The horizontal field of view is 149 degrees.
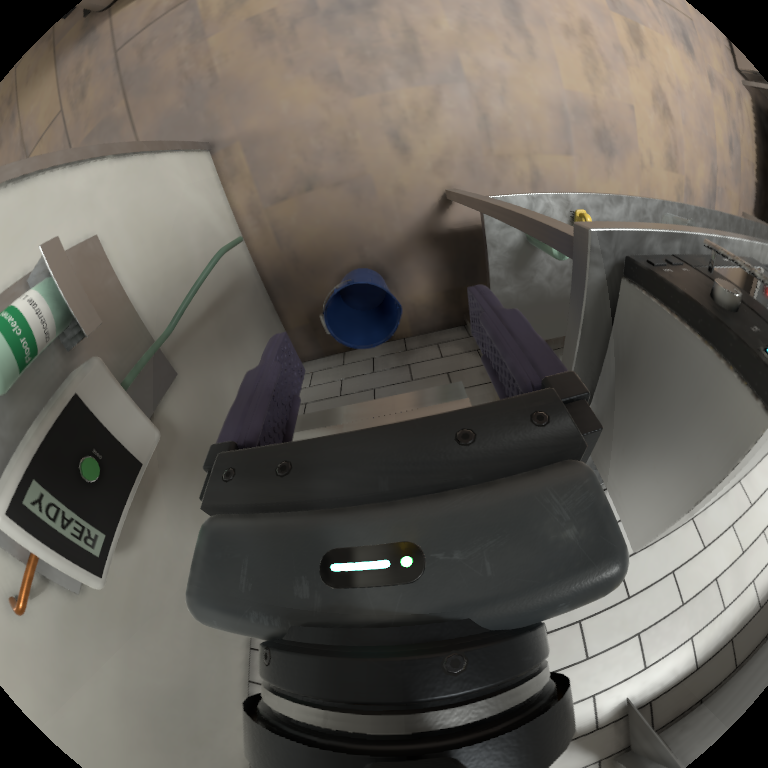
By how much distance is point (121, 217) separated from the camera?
0.418 m

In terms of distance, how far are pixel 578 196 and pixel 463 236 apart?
0.513m

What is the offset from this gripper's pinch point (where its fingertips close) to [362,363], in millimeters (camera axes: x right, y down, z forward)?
(-96, -66, 1192)

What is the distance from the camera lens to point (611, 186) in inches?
34.21

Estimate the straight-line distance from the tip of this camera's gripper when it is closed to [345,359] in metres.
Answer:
1.268

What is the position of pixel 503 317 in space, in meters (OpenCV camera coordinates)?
(0.047, -0.026, 0.108)

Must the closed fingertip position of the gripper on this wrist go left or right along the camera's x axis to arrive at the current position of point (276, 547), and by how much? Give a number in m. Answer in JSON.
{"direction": "left", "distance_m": 0.020}

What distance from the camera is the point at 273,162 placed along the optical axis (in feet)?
2.785

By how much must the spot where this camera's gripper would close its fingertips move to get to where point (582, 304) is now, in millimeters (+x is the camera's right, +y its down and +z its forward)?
(285, -85, 192)

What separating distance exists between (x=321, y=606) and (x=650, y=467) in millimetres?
473

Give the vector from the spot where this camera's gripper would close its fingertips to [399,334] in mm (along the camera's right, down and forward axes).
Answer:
(77, -211, 1256)

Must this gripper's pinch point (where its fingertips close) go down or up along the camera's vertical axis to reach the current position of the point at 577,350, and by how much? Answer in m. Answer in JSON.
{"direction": "up", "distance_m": 0.025}

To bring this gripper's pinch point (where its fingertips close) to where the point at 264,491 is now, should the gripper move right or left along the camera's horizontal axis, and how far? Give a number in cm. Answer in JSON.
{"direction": "left", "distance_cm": 2.6}

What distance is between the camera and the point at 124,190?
0.408 m

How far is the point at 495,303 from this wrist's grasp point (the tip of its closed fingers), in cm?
6.1

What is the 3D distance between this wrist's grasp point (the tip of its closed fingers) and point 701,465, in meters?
0.388

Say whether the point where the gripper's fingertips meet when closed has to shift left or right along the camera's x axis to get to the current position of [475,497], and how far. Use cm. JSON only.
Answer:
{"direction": "right", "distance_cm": 1.9}

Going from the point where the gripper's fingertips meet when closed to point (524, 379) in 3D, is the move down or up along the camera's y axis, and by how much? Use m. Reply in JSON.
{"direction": "down", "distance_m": 0.027}

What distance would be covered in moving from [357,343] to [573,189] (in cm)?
120.5

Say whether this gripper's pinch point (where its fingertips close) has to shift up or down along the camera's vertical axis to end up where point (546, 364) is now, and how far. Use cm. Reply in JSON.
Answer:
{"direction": "down", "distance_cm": 2.2}
